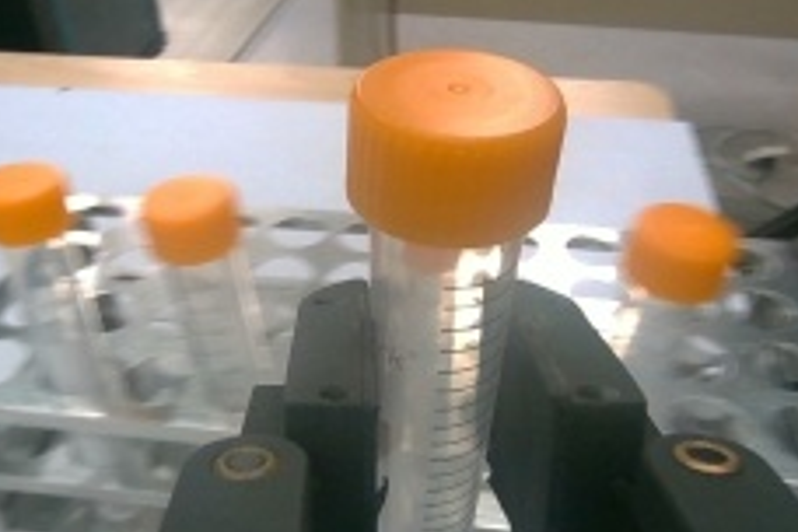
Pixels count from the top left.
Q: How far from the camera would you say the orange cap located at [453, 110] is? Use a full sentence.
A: The orange cap located at [453, 110] sits 6.2 cm from the camera.
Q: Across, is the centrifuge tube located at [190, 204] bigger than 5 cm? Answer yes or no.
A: no
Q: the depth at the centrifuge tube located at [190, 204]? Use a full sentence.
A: The centrifuge tube located at [190, 204] sits 15.8 cm from the camera.
